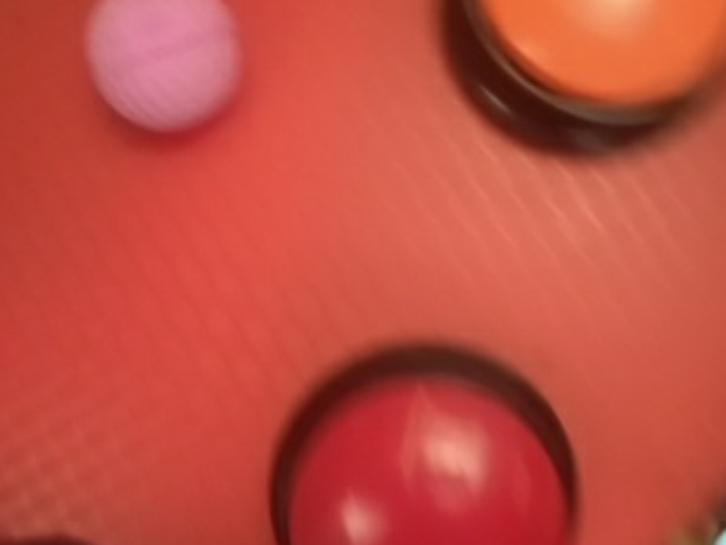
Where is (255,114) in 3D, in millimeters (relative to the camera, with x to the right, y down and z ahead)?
(-32, -46, 236)

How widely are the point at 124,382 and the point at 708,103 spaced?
19.2cm

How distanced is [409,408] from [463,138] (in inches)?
3.38

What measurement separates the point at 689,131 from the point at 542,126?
0.046m

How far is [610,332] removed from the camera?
0.738 feet

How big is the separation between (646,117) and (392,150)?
73 millimetres

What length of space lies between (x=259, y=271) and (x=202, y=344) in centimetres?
2.7

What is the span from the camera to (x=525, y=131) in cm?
23.1

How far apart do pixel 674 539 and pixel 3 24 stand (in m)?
0.253

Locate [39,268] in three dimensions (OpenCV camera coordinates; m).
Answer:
(-0.095, -0.001, 0.235)

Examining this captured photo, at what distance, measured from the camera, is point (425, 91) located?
23.4cm

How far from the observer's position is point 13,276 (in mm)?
235

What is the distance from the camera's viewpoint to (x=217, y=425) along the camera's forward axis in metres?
0.228

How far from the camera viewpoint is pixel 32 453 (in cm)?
23.0

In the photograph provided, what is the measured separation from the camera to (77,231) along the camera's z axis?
0.772 ft

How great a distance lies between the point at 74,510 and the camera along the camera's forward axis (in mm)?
228

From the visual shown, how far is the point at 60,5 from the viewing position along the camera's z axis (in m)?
0.242

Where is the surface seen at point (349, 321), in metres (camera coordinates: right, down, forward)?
(-0.004, 0.014, 0.229)
